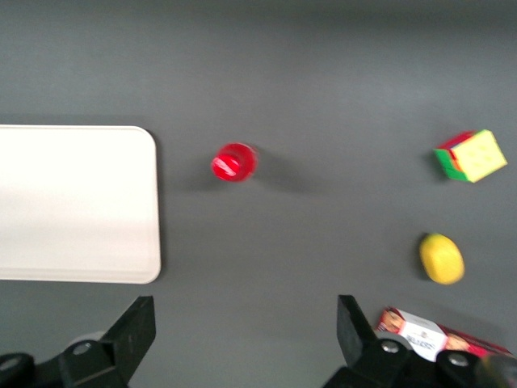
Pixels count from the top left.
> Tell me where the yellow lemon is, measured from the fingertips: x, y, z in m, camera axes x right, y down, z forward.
(0.287, 0.041, 0.325)
